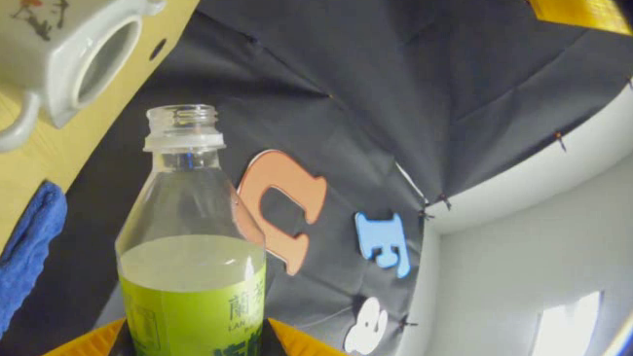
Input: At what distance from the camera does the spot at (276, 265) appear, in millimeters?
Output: Looks like 771 millimeters.
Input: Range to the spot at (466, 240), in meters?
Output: About 2.619 meters from the camera.
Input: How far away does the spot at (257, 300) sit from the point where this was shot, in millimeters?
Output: Looks like 108 millimeters.
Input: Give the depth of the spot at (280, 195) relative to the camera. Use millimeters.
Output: Around 838 millimeters.
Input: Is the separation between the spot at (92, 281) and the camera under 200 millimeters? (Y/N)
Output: N
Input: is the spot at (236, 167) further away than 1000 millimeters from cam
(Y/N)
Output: N
